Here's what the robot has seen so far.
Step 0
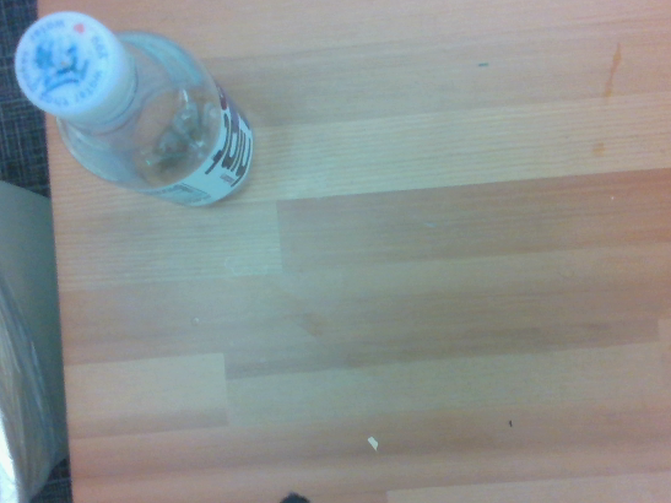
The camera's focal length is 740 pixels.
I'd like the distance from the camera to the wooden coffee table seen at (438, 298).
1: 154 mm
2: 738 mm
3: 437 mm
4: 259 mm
3
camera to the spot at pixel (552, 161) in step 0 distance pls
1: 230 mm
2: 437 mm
2
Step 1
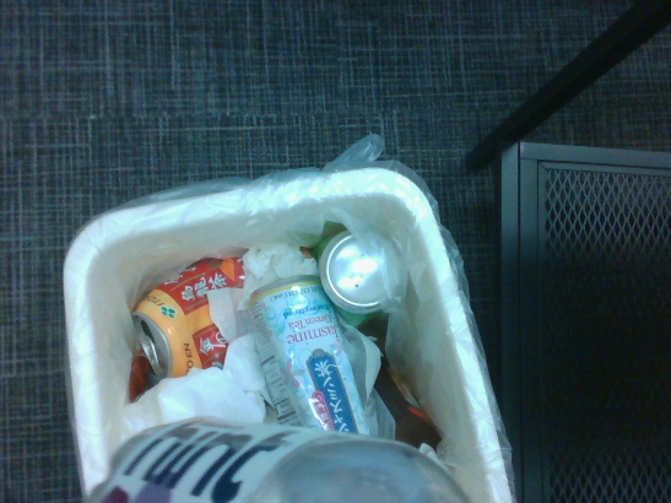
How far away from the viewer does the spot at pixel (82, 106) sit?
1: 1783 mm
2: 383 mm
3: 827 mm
3
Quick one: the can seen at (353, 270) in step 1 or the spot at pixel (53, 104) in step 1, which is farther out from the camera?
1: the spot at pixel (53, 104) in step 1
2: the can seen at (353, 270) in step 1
1
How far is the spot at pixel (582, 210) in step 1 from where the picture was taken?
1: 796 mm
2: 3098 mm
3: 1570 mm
1
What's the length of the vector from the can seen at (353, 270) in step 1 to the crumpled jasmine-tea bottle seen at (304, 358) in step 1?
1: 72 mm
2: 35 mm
1
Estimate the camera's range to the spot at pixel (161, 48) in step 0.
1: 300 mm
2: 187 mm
1
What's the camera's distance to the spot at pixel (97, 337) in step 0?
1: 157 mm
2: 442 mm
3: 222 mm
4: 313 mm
2
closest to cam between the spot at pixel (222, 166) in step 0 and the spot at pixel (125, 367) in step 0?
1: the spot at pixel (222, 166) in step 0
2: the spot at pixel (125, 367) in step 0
1
